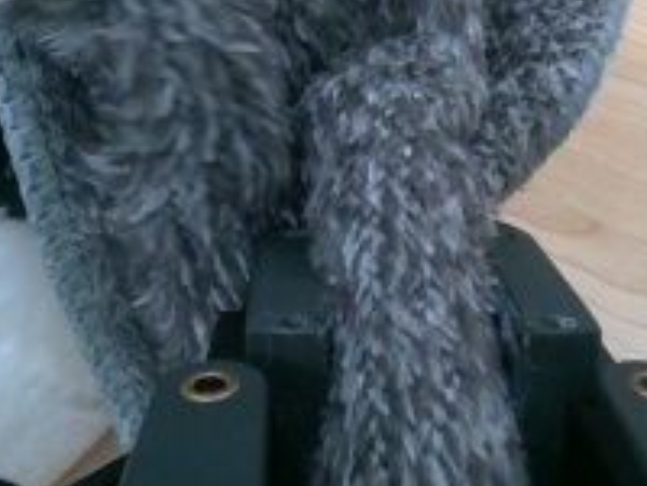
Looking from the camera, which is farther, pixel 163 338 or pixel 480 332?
pixel 163 338

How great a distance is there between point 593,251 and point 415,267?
0.131 m

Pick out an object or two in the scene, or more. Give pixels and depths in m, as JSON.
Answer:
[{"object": "cloth", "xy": [363, 40], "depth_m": 0.097}]

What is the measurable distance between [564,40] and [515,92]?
0.012 metres

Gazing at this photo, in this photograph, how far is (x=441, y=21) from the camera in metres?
0.098

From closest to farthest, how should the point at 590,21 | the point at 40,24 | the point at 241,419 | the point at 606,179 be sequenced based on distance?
the point at 241,419, the point at 40,24, the point at 590,21, the point at 606,179

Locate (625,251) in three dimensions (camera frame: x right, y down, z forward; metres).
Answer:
(0.083, 0.002, 0.191)

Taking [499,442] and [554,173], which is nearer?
[499,442]

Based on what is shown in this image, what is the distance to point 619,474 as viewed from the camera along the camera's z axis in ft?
0.211

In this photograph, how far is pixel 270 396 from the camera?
7.5 cm

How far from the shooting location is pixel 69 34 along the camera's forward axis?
0.087m

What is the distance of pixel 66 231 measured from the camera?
9.5cm

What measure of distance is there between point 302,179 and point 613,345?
120 mm

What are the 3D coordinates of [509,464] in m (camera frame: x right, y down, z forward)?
(0.019, 0.022, 0.071)

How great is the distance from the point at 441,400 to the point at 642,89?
17.9cm

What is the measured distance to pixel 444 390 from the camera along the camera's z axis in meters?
0.072

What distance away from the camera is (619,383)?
2.81 inches

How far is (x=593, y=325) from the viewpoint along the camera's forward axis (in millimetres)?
75
